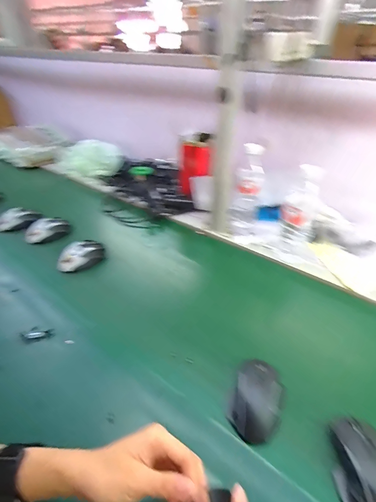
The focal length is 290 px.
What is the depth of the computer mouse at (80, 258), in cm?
69.9
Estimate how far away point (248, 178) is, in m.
0.755
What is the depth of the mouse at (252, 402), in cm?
41.3
